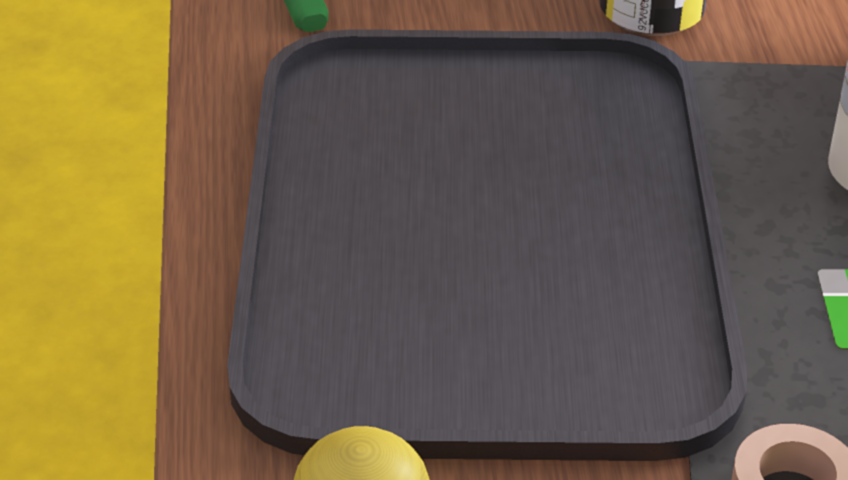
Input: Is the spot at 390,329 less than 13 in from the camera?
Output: No.
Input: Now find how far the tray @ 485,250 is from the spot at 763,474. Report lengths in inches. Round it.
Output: ~7 in.
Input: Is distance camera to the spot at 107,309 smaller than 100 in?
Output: Yes.
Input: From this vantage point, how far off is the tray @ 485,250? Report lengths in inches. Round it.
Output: ~34 in.
